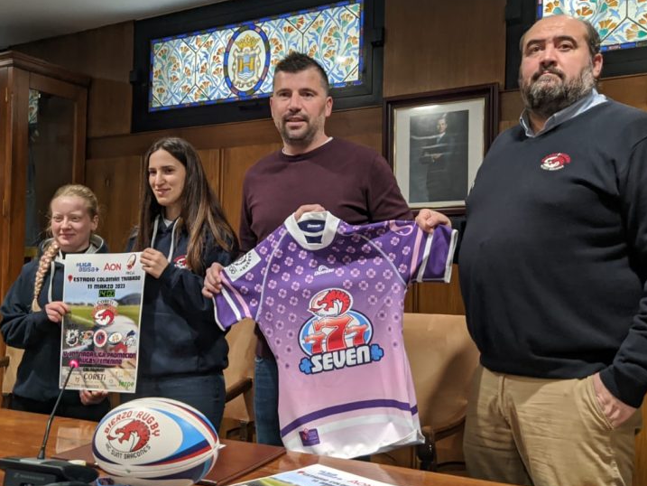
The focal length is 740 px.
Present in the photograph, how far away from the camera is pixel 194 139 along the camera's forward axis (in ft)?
15.3

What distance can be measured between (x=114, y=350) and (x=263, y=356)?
1.47 ft

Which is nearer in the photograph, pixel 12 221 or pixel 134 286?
pixel 134 286

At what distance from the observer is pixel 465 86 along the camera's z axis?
3853 millimetres

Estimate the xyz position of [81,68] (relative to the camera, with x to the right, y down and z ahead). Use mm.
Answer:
(-1724, -1246, 5177)

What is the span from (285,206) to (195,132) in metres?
2.60

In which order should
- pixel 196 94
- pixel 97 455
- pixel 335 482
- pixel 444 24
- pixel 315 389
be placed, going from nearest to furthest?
pixel 97 455 < pixel 335 482 < pixel 315 389 < pixel 444 24 < pixel 196 94

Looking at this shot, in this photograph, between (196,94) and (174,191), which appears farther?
(196,94)

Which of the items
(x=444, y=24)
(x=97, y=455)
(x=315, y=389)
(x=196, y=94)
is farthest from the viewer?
(x=196, y=94)

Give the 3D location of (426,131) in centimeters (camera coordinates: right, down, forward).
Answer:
(54, -59, 394)

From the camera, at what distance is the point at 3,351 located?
4.52m

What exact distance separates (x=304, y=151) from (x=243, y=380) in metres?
1.32

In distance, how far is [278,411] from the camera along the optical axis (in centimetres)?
215

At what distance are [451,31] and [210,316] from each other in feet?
7.83

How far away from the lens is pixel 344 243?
7.12 feet

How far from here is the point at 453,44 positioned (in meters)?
3.91

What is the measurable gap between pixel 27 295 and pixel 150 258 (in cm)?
56

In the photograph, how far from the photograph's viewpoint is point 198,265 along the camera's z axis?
2.24m

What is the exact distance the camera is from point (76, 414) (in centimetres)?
237

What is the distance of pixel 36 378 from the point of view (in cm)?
235

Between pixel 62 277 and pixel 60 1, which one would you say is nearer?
pixel 62 277

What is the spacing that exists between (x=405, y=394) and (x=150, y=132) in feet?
10.8

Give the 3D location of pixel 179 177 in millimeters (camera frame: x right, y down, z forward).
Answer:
(-455, -206, 2304)
